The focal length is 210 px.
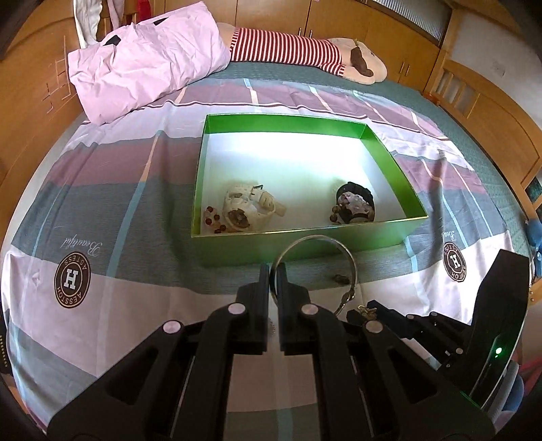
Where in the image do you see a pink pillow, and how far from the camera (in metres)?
[145, 63], 0.359 metres

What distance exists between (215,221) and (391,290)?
0.243 m

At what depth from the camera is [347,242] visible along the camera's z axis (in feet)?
0.717

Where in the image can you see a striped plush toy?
(288, 50)

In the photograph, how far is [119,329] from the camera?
0.159m

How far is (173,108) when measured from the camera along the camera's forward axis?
413 mm

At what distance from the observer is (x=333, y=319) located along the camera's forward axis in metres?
0.071

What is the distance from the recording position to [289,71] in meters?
0.691

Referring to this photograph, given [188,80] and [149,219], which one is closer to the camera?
[149,219]

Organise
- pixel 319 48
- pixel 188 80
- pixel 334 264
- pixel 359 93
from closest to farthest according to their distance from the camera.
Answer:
pixel 334 264 → pixel 188 80 → pixel 359 93 → pixel 319 48

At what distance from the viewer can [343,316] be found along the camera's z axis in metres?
0.204

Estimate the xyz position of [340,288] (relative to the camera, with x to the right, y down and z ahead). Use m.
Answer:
(0.081, 0.084, 0.224)

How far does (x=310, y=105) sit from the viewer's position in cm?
49.4

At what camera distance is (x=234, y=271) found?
222 millimetres

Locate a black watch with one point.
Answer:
[356,199]

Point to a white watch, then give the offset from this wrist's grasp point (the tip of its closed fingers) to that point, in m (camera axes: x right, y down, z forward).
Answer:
(244,207), offset (-0.029, -0.044, 0.094)

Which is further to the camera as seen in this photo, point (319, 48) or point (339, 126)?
point (319, 48)

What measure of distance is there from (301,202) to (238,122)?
0.504 feet

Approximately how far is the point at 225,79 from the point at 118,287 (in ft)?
2.098

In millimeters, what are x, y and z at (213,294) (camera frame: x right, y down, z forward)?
(-61, 82, 203)

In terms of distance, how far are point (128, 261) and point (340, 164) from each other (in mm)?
361

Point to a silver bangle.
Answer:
(314, 238)
